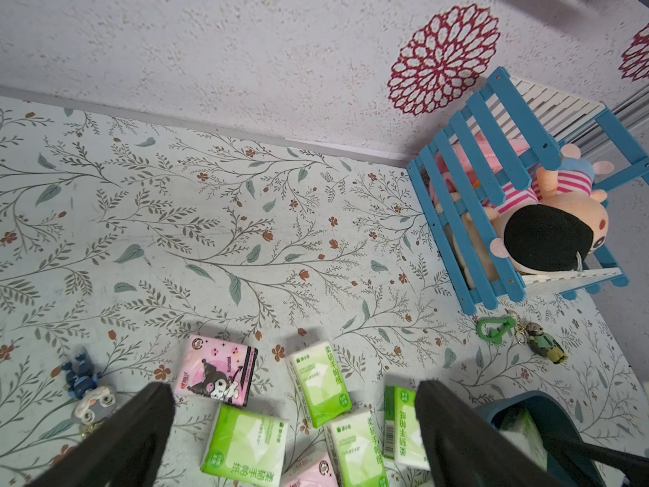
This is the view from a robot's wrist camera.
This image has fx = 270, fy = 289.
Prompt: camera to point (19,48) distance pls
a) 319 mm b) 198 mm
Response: a)

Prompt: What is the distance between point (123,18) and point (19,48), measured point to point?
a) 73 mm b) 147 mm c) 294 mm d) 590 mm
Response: b)

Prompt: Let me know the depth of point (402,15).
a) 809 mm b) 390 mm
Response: b)

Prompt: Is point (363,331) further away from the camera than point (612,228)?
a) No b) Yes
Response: a)

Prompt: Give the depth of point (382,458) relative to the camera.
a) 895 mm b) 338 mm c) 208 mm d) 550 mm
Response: b)

